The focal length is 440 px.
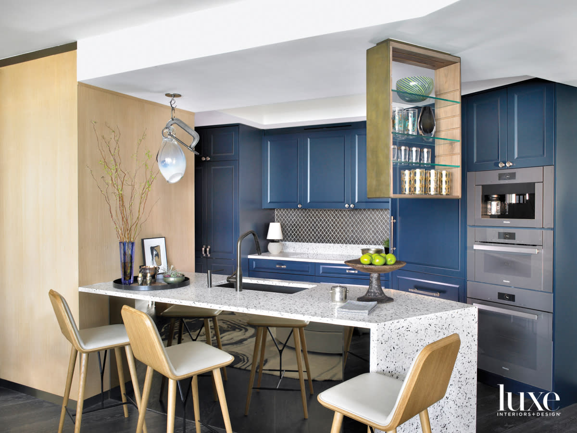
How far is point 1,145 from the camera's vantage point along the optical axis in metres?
3.30

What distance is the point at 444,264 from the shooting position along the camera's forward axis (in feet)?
11.9

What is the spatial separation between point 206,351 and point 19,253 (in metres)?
1.93

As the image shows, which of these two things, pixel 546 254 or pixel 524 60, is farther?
pixel 546 254

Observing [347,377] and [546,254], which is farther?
[546,254]

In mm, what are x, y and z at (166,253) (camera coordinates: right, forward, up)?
(-975, 3541, -291)

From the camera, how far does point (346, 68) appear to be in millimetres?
2625

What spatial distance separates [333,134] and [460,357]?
121 inches

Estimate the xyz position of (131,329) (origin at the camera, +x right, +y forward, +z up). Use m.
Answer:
(-0.71, 2.01, -0.51)

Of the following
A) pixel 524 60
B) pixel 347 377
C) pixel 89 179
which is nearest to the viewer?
pixel 347 377

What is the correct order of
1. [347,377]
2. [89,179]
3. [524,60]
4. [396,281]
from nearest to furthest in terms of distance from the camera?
[347,377]
[524,60]
[89,179]
[396,281]

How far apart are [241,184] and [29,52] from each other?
2322 millimetres

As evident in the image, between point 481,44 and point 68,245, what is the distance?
9.04ft

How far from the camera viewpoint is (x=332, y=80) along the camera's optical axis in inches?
114

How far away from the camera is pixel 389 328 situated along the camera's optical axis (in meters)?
1.90

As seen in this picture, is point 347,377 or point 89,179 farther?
point 89,179

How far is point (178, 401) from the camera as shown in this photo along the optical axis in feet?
8.77

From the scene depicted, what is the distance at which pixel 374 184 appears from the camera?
7.68 feet

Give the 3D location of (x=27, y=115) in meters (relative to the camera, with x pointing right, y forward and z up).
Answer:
(-1.87, 3.17, 0.72)

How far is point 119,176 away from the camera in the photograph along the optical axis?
3178mm

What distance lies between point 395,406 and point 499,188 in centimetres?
230

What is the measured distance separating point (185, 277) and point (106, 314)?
2.11ft

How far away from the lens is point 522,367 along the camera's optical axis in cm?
314
